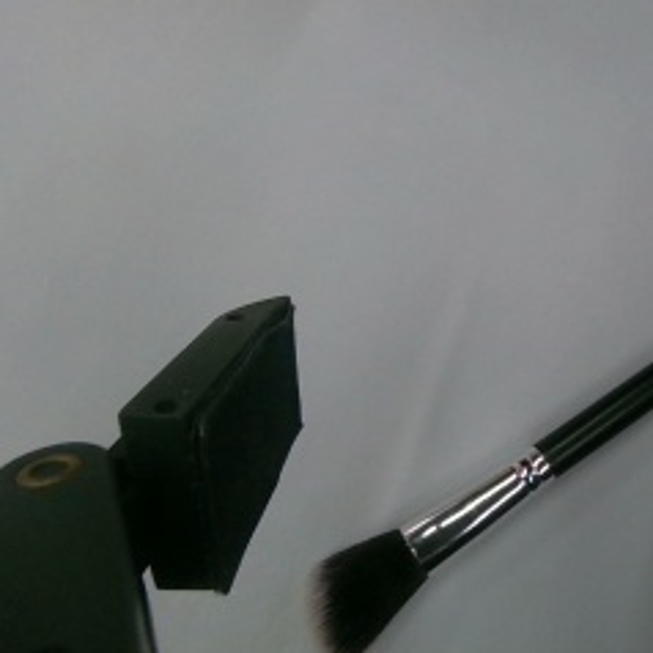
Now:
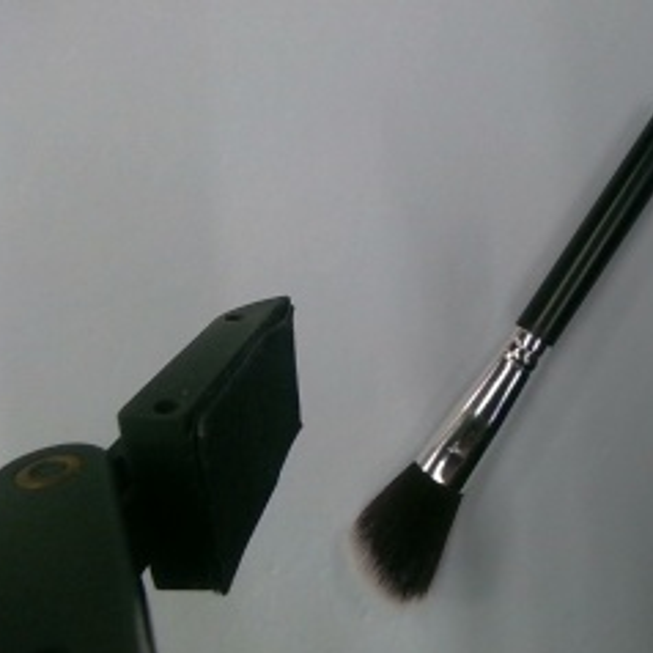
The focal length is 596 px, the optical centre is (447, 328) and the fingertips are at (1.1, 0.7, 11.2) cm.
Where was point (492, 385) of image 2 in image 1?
[492, 489]
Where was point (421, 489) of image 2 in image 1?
[395, 554]
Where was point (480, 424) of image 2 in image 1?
[470, 519]
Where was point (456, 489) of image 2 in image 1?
[425, 570]
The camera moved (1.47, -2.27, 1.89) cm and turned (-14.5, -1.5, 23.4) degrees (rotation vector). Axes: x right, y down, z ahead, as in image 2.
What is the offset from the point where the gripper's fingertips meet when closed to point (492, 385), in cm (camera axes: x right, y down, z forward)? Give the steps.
In image 1: (492, 489)
Lens distortion: small
Without the rotation = (492, 489) rotated by (14.5, 1.5, -23.4) degrees = (535, 306)
Disparity in y = 306 - 385 = -79 px
Pixels from centre = 306 - 328 = -22 px
Depth = (focal length × move down - pixels from centre × move ahead) / disparity = (596 × (-2.27) - (-22) × 1.89) / (-79) = (-1352.92 - (-41.58)) / (-79) = -1311.34 / (-79) = 16.6 cm
Right of the camera = (x - centre x) × depth / focal length = (492 - 447) × 16.6 / 596 = 1.3 cm
Down from the camera = (y - centre y) × depth / focal length = (385 - 328) × 16.6 / 596 = 1.6 cm
From the fingertips = (right, down, depth) - fingertips = (1.3, 1.6, 16.6) - (1.1, 0.7, 11.2) = (0.2, 0.9, 5.4) cm
Between the fingers? no
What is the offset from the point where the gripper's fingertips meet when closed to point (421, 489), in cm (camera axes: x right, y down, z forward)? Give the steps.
In image 1: (395, 554)
Lens distortion: small
Without the rotation = (395, 554) rotated by (14.5, 1.5, -23.4) degrees = (472, 396)
Disparity in y = 396 - 489 = -93 px
Pixels from centre = 396 - 328 = 68 px
Depth = (focal length × move down - pixels from centre × move ahead) / disparity = (596 × (-2.27) - 68 × 1.89) / (-93) = (-1352.92 - 128.52) / (-93) = -1481.44 / (-93) = 15.9 cm
Right of the camera = (x - centre x) × depth / focal length = (421 - 447) × 15.9 / 596 = -0.7 cm
Down from the camera = (y - centre y) × depth / focal length = (489 - 328) × 15.9 / 596 = 4.3 cm
From the fingertips = (right, down, depth) - fingertips = (-0.7, 4.3, 15.9) - (1.1, 0.7, 11.2) = (-1.8, 3.6, 4.7) cm
Between the fingers? no
